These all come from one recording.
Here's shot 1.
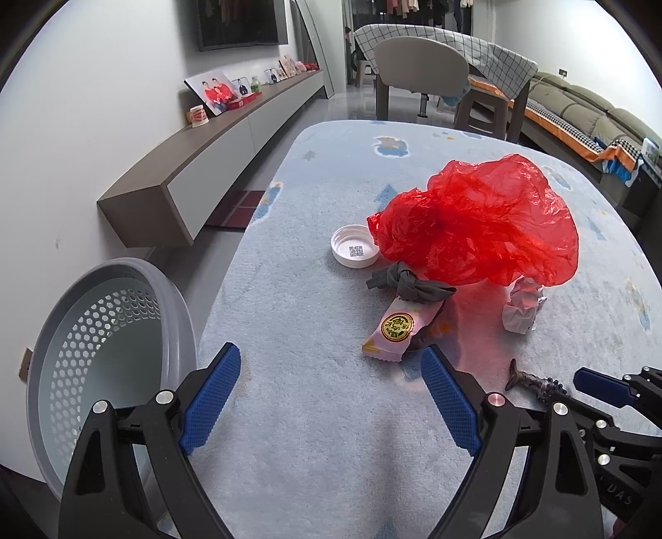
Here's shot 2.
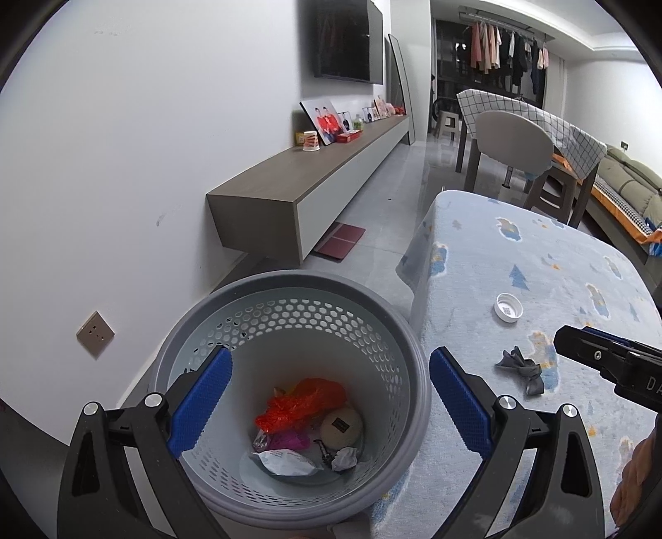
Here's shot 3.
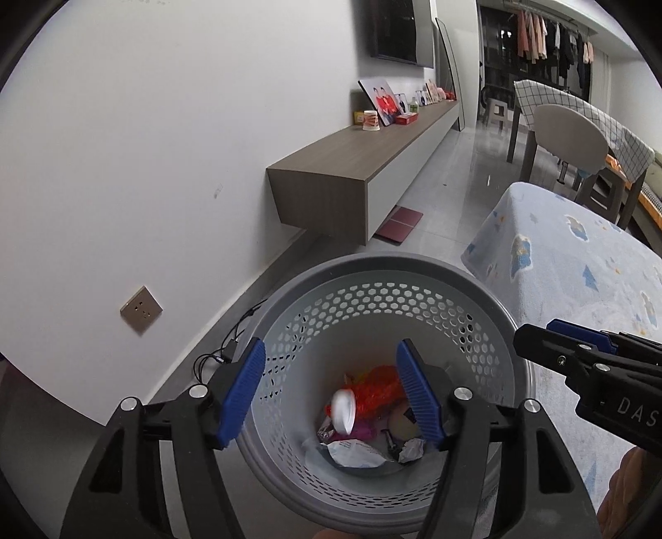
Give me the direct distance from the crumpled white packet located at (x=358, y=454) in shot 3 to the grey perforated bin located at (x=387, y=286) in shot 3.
approx. 0.241 metres
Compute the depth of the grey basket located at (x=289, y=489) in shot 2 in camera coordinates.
approx. 0.275 metres
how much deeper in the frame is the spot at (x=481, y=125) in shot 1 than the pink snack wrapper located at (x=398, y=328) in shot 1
approx. 1.052 metres
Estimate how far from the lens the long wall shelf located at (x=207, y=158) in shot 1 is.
approx. 0.617 metres
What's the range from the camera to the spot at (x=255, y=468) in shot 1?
approx. 0.108 metres
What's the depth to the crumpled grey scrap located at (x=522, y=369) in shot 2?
approx. 0.193 metres
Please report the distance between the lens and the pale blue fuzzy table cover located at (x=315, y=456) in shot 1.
approx. 0.113 metres
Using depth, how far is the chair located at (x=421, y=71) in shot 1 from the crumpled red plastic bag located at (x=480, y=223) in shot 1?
approx. 0.908 metres
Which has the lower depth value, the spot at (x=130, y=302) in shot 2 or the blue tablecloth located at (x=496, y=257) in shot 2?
the blue tablecloth located at (x=496, y=257) in shot 2
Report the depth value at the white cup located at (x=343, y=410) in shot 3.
approx. 0.305 metres
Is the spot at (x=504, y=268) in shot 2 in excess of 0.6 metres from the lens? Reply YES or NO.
NO
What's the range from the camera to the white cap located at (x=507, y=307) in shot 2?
approx. 0.266 metres
